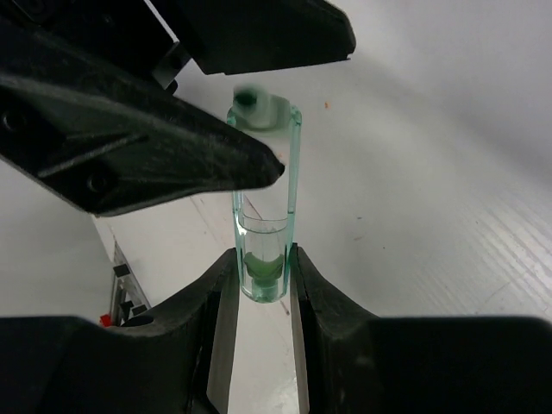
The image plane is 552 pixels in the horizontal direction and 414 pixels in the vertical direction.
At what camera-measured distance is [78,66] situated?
84mm

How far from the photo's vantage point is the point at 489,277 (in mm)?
200

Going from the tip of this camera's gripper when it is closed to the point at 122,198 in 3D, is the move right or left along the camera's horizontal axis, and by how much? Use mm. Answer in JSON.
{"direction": "left", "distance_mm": 51}

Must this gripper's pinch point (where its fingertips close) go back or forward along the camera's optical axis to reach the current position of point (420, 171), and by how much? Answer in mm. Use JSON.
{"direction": "forward", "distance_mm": 69}

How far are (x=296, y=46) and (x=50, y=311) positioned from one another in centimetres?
143.3

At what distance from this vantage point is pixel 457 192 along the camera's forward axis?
20.4cm

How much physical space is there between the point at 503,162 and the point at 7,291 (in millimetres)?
1296

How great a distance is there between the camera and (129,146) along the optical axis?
0.333 feet

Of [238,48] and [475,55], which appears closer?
[238,48]

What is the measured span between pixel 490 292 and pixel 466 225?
0.042 metres

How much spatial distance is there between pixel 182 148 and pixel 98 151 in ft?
0.123

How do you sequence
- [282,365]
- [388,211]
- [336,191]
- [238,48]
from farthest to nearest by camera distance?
[282,365]
[336,191]
[388,211]
[238,48]

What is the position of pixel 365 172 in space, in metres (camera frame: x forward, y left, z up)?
(0.250, -0.064, 0.027)

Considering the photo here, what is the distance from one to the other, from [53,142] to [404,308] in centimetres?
23.7

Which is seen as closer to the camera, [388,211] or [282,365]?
[388,211]

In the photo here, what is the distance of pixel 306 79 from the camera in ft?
0.895

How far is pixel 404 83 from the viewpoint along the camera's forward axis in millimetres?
214

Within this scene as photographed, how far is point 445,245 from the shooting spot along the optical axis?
21.6 centimetres

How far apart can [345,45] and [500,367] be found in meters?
0.104

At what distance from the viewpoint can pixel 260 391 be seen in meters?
0.446

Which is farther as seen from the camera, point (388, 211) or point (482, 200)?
point (388, 211)

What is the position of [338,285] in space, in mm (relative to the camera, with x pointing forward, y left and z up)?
(297, -53, -66)

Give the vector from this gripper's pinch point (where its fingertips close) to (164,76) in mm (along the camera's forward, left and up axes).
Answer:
(5, 46, 80)

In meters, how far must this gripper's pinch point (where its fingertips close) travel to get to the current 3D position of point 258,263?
0.007

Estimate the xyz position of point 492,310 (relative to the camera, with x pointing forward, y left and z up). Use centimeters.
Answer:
(20.3, -12.9, -6.0)

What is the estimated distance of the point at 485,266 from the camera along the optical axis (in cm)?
20.1

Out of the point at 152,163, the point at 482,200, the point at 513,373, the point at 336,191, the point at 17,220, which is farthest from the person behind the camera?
the point at 17,220
